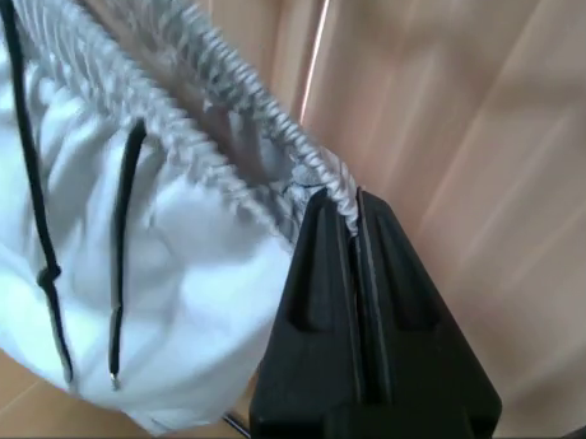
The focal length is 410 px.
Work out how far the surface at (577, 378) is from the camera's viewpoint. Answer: It's 29.7 inches away.
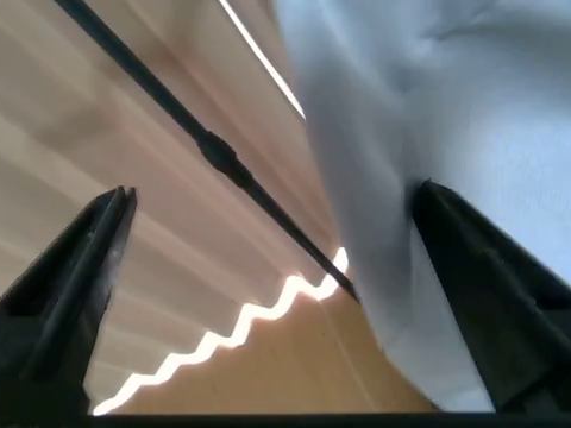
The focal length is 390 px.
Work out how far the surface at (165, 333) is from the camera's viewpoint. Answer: It's 47.0 inches away.
